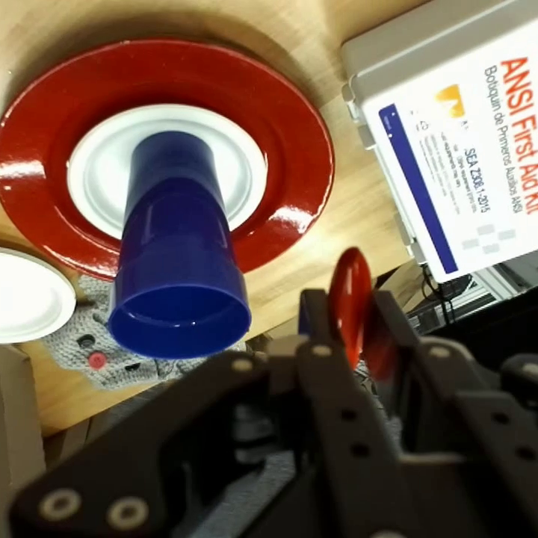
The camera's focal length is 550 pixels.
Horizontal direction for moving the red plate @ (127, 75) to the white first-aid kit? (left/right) right
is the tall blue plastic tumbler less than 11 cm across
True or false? True.
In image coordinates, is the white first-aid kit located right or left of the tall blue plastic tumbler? right
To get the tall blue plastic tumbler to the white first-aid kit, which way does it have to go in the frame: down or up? up
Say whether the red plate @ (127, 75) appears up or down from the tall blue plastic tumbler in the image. up
